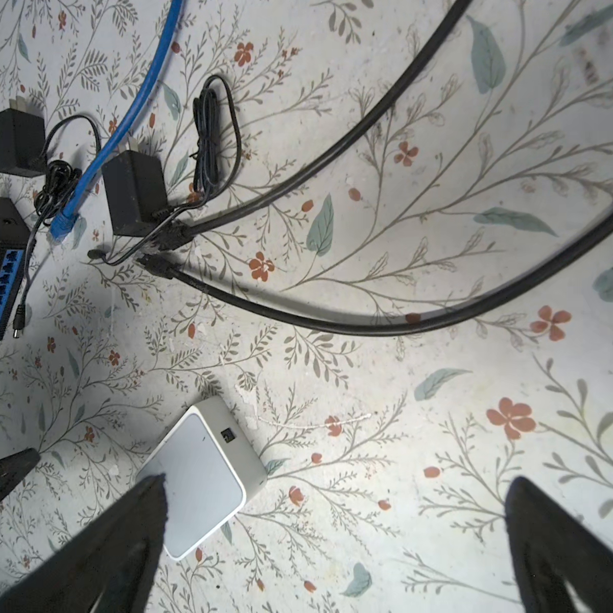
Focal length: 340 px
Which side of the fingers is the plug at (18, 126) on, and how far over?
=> left: 280 mm
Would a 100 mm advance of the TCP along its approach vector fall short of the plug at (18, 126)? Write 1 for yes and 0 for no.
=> 1
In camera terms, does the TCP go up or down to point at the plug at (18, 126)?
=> up
